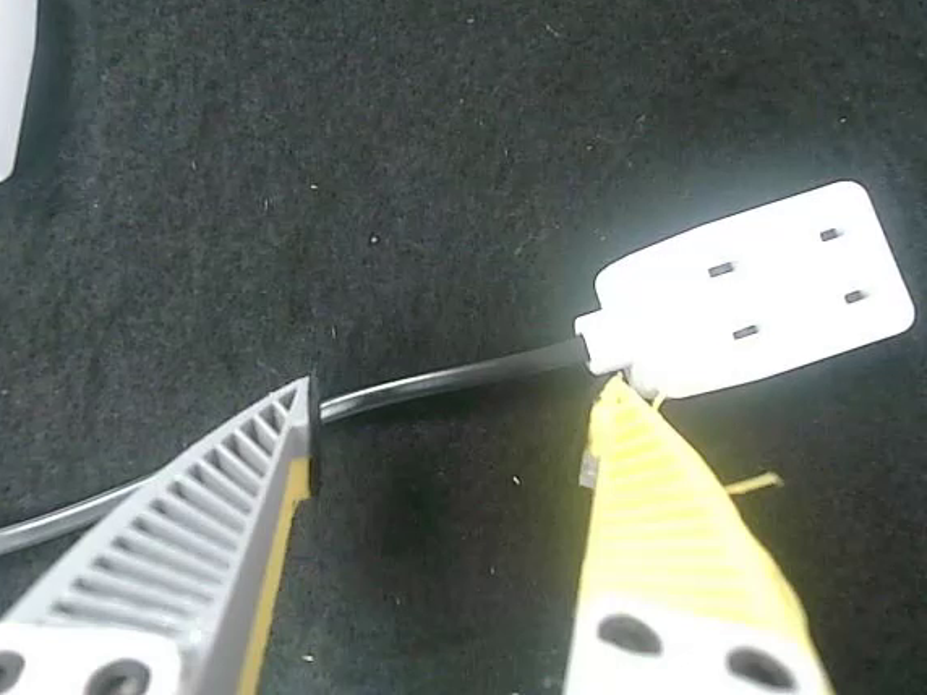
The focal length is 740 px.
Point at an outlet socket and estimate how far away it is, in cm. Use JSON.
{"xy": [749, 287], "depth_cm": 13.5}
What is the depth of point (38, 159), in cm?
16.3
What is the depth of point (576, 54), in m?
0.168
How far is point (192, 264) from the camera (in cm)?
15.8
